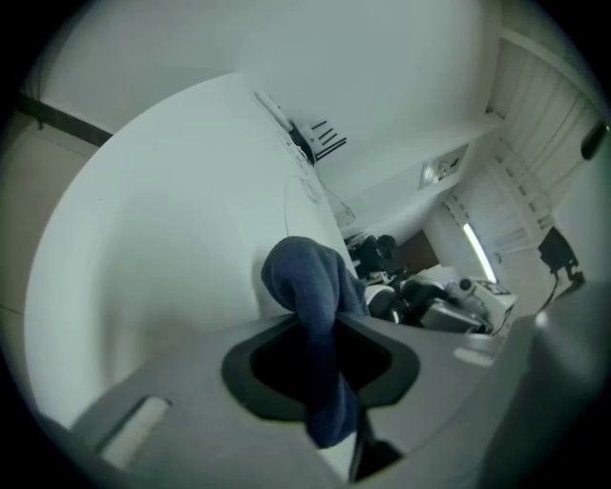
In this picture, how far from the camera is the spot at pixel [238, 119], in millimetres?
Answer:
224 mm
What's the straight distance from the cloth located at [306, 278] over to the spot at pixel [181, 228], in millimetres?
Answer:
98 mm
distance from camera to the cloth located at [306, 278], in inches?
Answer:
3.5 in
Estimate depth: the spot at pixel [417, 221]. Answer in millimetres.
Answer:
2711 mm
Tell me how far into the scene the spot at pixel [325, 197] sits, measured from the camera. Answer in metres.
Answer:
0.618 m
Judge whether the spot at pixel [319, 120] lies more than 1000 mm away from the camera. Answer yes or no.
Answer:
no
